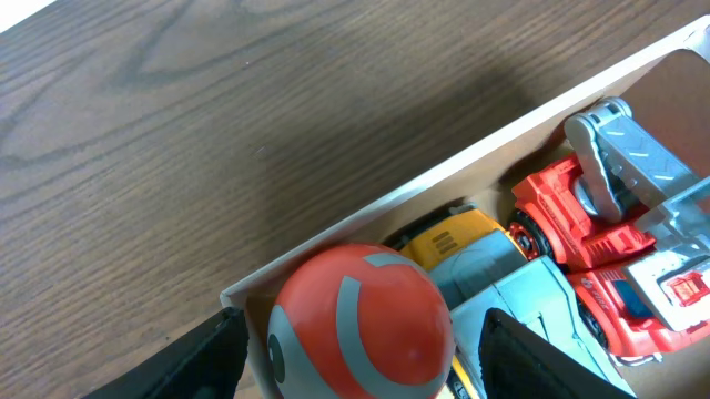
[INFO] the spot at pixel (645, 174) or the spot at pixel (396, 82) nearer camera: The spot at pixel (645, 174)
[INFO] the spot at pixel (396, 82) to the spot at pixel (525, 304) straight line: 165 millimetres
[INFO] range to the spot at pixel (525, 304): 124 millimetres
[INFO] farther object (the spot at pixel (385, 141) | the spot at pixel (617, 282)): The spot at pixel (385, 141)
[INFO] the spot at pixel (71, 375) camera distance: 214 millimetres
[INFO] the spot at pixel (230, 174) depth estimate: 235 millimetres
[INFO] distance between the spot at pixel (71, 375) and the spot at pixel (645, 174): 309 millimetres
